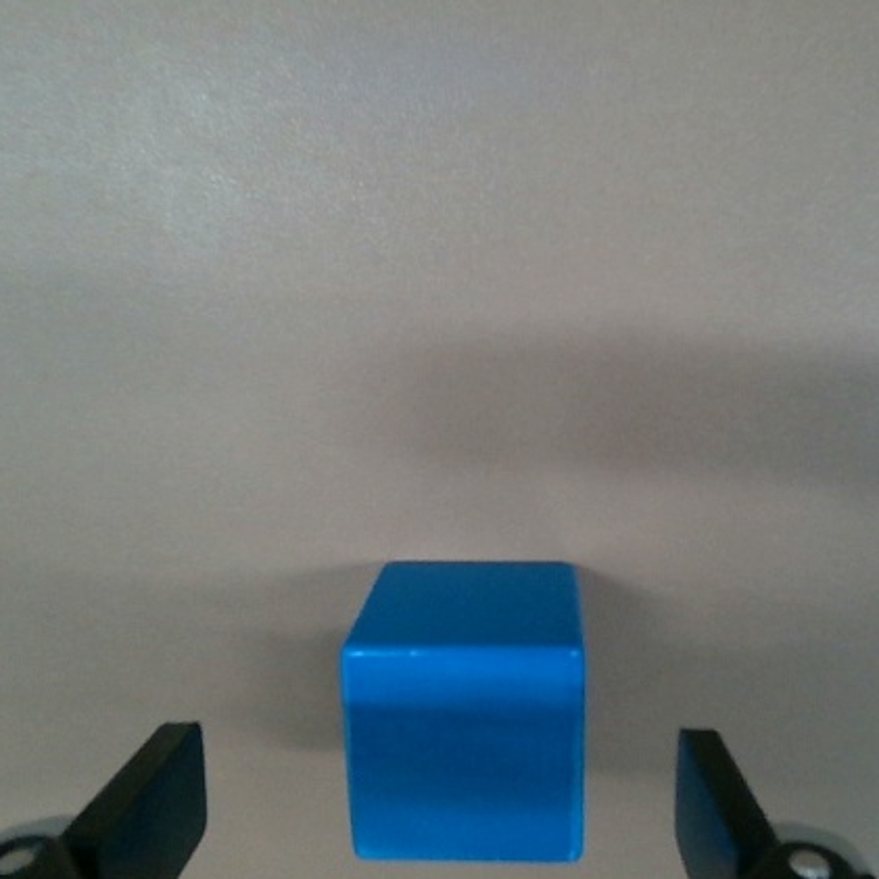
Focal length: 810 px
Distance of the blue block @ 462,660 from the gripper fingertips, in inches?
0.9 inches
